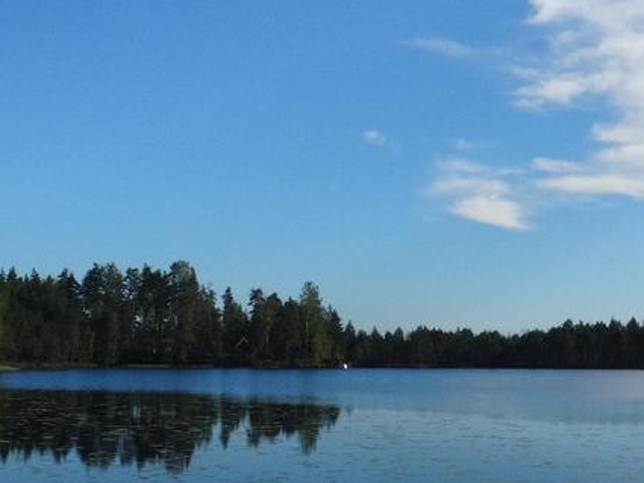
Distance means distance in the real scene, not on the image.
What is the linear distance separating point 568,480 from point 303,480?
807 centimetres

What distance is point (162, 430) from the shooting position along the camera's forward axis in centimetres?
4869

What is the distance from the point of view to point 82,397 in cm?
7995

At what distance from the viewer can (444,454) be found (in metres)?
37.4

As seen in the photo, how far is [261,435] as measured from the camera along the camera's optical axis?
4679cm

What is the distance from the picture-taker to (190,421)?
181ft

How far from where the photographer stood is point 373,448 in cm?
4022

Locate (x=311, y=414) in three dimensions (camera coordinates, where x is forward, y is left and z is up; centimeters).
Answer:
(6320, 52, -1092)

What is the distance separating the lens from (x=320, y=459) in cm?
3668

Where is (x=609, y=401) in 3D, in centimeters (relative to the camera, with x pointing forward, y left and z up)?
(7662, -2286, -1271)

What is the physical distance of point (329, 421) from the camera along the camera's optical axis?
56.6 m

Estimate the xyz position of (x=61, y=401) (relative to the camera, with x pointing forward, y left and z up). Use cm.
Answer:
(7208, 1822, -1129)

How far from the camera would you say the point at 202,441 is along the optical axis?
43.4m
